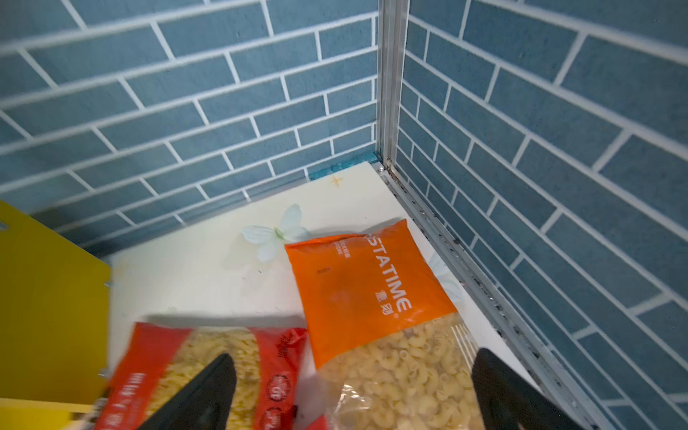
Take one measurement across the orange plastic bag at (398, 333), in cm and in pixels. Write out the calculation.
True size ≈ 16.3 cm
Edge pixels: (313, 354), (461, 318)
Size in the image = √((461 − 313)² + (354 − 318)²) = 152 px
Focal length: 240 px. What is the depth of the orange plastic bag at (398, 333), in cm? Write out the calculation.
Depth = focal length × true size ÷ size in the image = 240 × 16.3 ÷ 152 = 25.7 cm
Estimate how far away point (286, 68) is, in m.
0.353
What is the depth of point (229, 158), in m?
0.405
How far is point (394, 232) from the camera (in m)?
0.329
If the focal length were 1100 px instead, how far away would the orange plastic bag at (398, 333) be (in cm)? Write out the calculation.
Depth = focal length × true size ÷ size in the image = 1100 × 16.3 ÷ 152 = 118.0 cm
